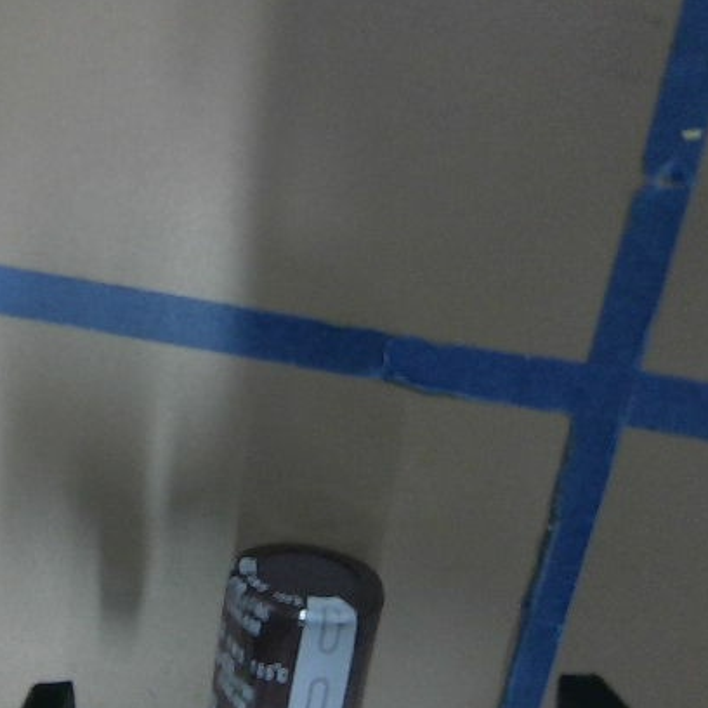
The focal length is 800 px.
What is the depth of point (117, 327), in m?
0.159
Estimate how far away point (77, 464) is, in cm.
16.7
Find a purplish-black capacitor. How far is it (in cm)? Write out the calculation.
Pixel: (302, 606)
Edges: (213, 676), (362, 701)
Apparent size = √((362 - 213)² + (701 - 676)²) = 151 px
Real size ≈ 2.8 cm
Distance = focal length × real size / apparent size = 800 × 2.8 / 151 = 14.8 cm
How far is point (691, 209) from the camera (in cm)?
14.5
